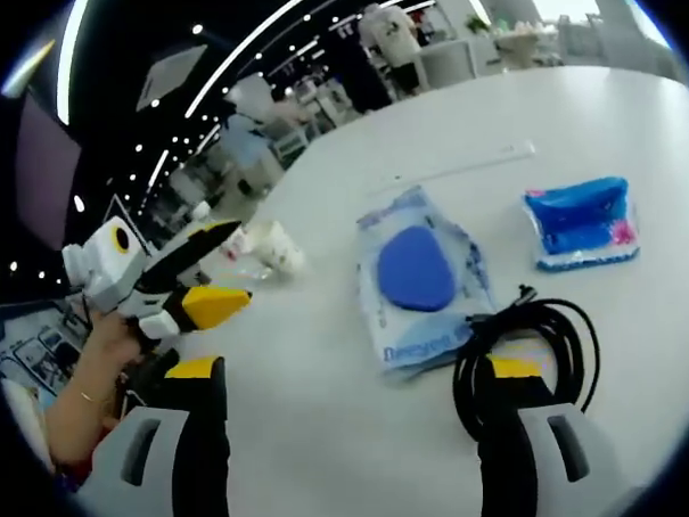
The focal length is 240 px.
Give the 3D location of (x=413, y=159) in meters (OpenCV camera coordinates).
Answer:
(0.127, -0.181, 0.404)

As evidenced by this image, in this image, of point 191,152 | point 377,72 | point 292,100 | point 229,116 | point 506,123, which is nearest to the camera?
point 506,123

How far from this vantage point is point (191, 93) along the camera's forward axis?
3214mm

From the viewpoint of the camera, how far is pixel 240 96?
3.480 m

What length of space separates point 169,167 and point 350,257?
18.483 feet

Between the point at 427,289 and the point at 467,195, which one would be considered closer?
the point at 427,289

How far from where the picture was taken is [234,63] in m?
3.335

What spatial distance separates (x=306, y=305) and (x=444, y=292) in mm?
179

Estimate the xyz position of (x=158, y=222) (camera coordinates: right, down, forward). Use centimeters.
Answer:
(-381.2, -71.4, 383.7)

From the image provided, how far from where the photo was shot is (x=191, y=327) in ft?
0.450

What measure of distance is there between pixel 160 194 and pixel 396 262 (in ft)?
18.127

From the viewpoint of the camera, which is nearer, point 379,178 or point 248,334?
point 248,334

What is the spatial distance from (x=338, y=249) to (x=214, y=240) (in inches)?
6.86

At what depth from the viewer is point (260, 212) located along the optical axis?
2.317ft

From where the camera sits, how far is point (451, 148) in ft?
1.193

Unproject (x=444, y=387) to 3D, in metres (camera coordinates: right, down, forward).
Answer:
(0.078, 0.102, 0.158)

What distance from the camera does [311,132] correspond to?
270.4cm

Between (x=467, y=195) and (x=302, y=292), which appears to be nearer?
(x=467, y=195)

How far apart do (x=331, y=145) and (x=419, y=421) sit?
82.7 cm

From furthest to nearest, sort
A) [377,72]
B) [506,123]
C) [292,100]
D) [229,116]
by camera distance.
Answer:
[292,100] → [229,116] → [377,72] → [506,123]

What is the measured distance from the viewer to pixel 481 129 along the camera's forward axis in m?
0.356

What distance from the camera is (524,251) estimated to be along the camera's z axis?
0.185 m

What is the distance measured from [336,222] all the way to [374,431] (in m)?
0.320
